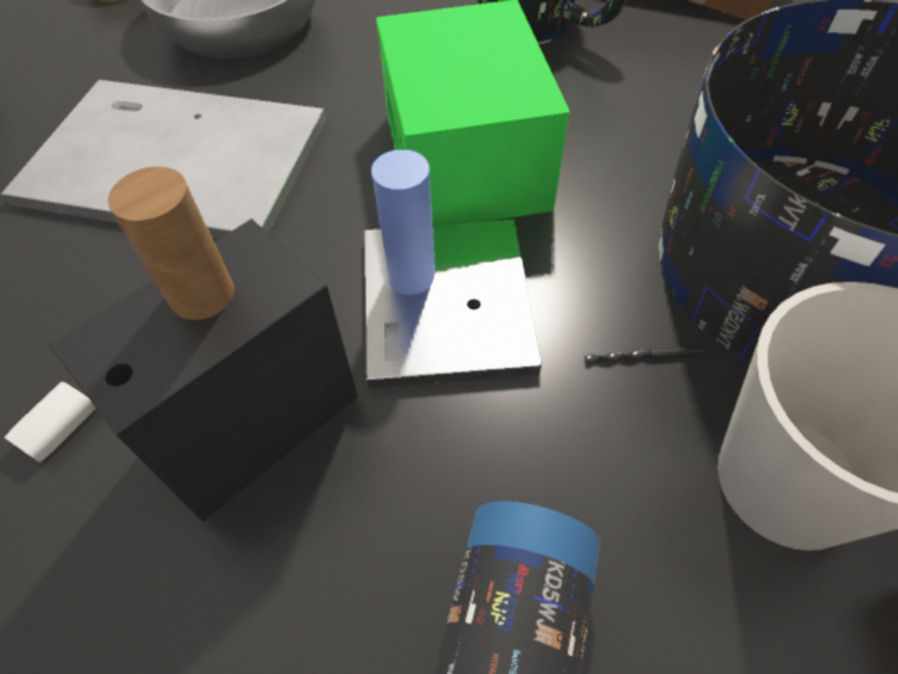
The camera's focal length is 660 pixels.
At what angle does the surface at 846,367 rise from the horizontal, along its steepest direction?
about 81 degrees
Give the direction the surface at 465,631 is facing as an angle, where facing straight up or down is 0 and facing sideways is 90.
about 42 degrees
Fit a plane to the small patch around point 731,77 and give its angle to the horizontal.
about 88 degrees
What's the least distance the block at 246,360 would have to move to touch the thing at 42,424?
about 3 cm
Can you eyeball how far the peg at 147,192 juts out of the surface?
about 5 cm
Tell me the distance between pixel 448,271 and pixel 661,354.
about 11 cm
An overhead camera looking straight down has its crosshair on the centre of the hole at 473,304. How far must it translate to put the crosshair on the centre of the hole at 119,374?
about 14 cm
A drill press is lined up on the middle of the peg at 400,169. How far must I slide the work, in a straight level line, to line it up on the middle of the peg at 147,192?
about 9 cm
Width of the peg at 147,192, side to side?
about 2 cm
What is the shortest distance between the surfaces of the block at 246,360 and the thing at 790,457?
about 14 cm
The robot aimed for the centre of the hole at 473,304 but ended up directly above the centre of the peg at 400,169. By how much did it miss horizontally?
about 3 cm
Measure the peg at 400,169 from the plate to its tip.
about 7 cm
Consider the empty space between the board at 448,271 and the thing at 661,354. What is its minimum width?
about 2 cm
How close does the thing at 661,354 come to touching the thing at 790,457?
about 3 cm
